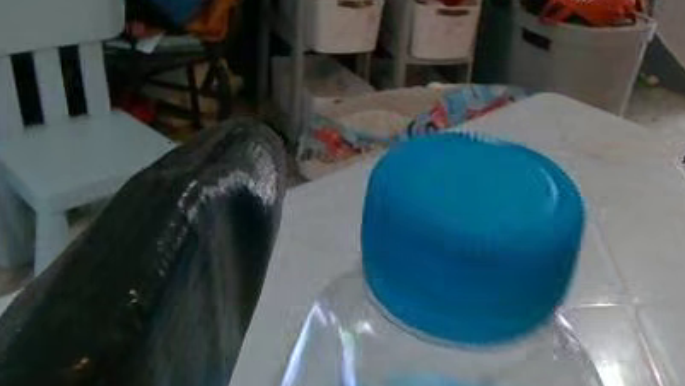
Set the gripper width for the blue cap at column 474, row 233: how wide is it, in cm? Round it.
3 centimetres.
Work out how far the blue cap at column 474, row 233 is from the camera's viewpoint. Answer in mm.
77 millimetres.
